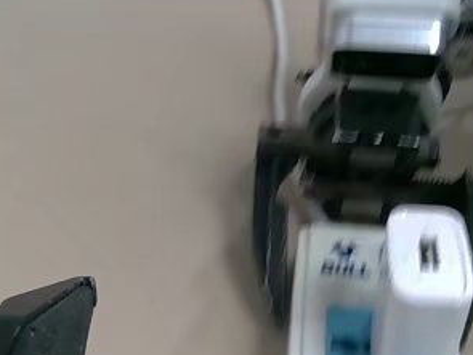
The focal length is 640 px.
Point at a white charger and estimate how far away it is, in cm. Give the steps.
Location: (427, 277)
Edge pixels: (379, 296), (469, 307)
Apparent size = √((469 - 379)² + (307 - 296)²) = 91 px
Real size ≈ 2.4 cm
Distance from the camera = focal length · real size / apparent size = 640 · 2.4 / 91 = 16.9 cm
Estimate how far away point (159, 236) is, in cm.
30.1
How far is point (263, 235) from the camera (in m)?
0.26
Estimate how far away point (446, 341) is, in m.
0.18
